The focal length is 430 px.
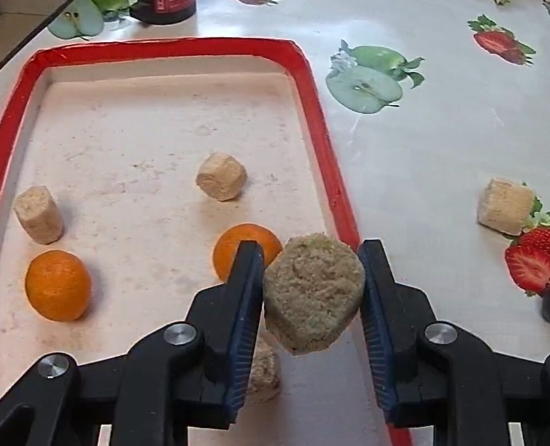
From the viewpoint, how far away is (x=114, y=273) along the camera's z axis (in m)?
0.22

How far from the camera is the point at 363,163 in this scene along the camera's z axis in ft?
0.90

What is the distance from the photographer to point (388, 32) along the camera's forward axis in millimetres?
362

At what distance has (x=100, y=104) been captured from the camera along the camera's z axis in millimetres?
281

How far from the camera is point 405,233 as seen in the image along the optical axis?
0.25 m

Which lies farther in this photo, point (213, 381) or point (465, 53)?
point (465, 53)

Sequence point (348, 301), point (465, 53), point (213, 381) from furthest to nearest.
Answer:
1. point (465, 53)
2. point (348, 301)
3. point (213, 381)

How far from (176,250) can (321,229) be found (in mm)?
82

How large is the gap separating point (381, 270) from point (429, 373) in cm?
3.4

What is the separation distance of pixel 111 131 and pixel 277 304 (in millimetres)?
216

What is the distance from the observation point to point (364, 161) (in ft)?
0.90

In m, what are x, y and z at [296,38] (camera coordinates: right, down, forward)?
(0.018, -0.160, 0.346)

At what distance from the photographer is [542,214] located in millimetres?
256

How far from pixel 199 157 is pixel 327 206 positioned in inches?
3.39

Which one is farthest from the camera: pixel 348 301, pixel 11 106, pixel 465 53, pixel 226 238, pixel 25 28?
pixel 25 28

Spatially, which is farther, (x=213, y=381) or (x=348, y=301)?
(x=348, y=301)

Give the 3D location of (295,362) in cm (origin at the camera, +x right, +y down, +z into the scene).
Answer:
(0.9, 6.9, 20.1)

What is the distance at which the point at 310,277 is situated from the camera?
0.10m

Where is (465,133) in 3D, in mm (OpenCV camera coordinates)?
(144, -64, 294)

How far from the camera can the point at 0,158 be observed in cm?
22.4

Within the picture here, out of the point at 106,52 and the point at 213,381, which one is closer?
the point at 213,381

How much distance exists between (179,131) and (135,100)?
47mm

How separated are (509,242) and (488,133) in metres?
0.10
